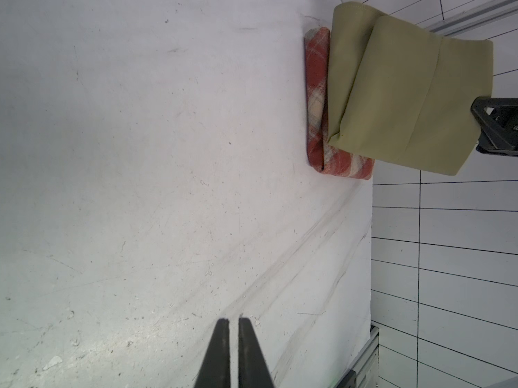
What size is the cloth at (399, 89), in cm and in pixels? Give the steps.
Real size ≈ 20.4 cm
Opposite edges: (328, 70), (469, 109)
Size in pixels = √((469 - 328)² + (109 - 70)²) = 146 px
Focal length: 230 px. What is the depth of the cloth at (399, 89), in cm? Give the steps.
Distance = focal length · real size / size in pixels = 230 · 20.4 / 146 = 32.1 cm
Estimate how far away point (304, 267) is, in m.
0.377
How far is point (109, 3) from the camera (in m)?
0.169
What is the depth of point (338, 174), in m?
0.403
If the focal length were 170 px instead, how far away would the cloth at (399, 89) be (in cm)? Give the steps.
Distance = focal length · real size / size in pixels = 170 · 20.4 / 146 = 23.8 cm
